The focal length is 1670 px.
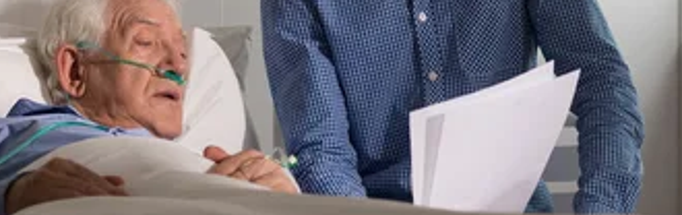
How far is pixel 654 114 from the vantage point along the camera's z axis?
394 cm

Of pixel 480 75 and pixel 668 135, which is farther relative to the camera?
pixel 668 135

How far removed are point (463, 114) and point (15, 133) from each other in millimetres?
749

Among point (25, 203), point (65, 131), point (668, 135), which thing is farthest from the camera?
point (668, 135)

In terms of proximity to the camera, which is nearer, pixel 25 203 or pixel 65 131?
pixel 25 203

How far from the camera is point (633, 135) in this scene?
2391 mm

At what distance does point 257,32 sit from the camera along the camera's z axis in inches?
142

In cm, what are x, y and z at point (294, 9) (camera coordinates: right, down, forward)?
(-7, -15, 251)

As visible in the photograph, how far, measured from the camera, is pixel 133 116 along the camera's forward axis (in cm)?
255

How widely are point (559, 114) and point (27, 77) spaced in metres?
0.87

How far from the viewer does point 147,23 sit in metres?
2.59

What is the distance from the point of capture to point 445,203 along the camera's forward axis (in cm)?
203

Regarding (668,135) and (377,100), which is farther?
(668,135)

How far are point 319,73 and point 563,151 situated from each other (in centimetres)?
112

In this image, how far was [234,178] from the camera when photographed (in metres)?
2.01

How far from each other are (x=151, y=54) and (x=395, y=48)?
15.0 inches

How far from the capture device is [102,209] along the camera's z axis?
160cm

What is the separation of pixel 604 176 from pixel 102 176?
71 centimetres

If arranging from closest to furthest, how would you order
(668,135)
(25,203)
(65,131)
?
(25,203) → (65,131) → (668,135)

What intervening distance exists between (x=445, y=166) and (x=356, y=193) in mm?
419

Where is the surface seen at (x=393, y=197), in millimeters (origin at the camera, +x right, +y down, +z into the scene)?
(79, 135, 2494)

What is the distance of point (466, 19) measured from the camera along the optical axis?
2.49 m

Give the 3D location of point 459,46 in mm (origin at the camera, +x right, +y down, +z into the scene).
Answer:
(178, -91, 2488)
